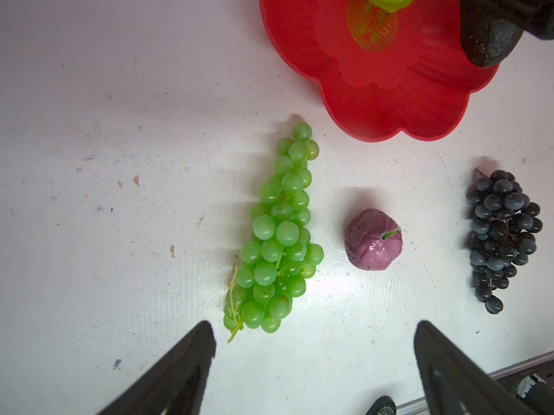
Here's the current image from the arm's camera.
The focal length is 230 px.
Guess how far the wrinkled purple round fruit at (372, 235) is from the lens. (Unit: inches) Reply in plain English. The camera sees the wrinkled purple round fruit at (372, 235) at a depth of 8.6 inches.
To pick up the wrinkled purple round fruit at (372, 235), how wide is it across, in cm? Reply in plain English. Edge to edge, the wrinkled purple round fruit at (372, 235) spans 5.7 centimetres.
